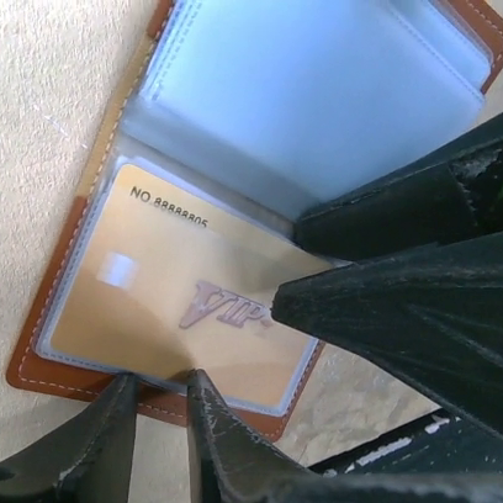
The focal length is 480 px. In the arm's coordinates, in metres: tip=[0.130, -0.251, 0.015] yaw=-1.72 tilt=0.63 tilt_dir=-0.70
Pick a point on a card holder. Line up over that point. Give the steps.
Card holder: pixel (467, 36)
Going straight down, the gripper lands at: (156, 374)
Gap right in the picture ≈ 0.099 m
Gap up in the picture ≈ 0.102 m
Picture right, in the arm's axes = (cos(yaw), sin(yaw)) = (cos(-1.72), sin(-1.72)) = (-0.149, -0.989)
Picture up, in the arm's axes = (-sin(yaw), cos(yaw)) = (0.989, -0.149)
Move = gap right × picture right + gap up × picture up = 0.099 × (-0.149, -0.989) + 0.102 × (0.989, -0.149) = (0.086, -0.113) m
Target = tip + move = (0.130, -0.251) + (0.086, -0.113) = (0.216, -0.364) m
Length of the move = √(0.086² + (-0.113)²) = 0.142 m
Lined up to begin with (within 0.02 m)? 0.142 ≥ 0.02, so no
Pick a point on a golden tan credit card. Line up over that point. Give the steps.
Golden tan credit card: pixel (169, 284)
Going straight down, the gripper lands at: (156, 374)
Gap right in the picture ≈ 0.005 m
Gap up in the picture ≈ 0.030 m
Picture right, in the arm's axes = (cos(yaw), sin(yaw)) = (cos(-1.72), sin(-1.72)) = (-0.149, -0.989)
Picture up, in the arm's axes = (-sin(yaw), cos(yaw)) = (0.989, -0.149)
Move = gap right × picture right + gap up × picture up = 0.005 × (-0.149, -0.989) + 0.030 × (0.989, -0.149) = (0.029, -0.009) m
Target = tip + move = (0.130, -0.251) + (0.029, -0.009) = (0.159, -0.260) m
Length of the move = √(0.029² + (-0.009)²) = 0.030 m
Lined up to begin with (within 0.02 m)? 0.030 ≥ 0.02, so no
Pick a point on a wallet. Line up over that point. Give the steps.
Wallet: pixel (253, 111)
Going straight down, the gripper lands at: (156, 374)
Gap right in the picture ≈ 0.026 m
Gap up in the picture ≈ 0.078 m
Picture right, in the arm's axes = (cos(yaw), sin(yaw)) = (cos(-1.72), sin(-1.72)) = (-0.149, -0.989)
Picture up, in the arm's axes = (-sin(yaw), cos(yaw)) = (0.989, -0.149)
Move = gap right × picture right + gap up × picture up = 0.026 × (-0.149, -0.989) + 0.078 × (0.989, -0.149) = (0.073, -0.037) m
Target = tip + move = (0.130, -0.251) + (0.073, -0.037) = (0.203, -0.288) m
Length of the move = √(0.073² + (-0.037)²) = 0.082 m
Lined up to begin with (within 0.02 m)? 0.082 ≥ 0.02, so no
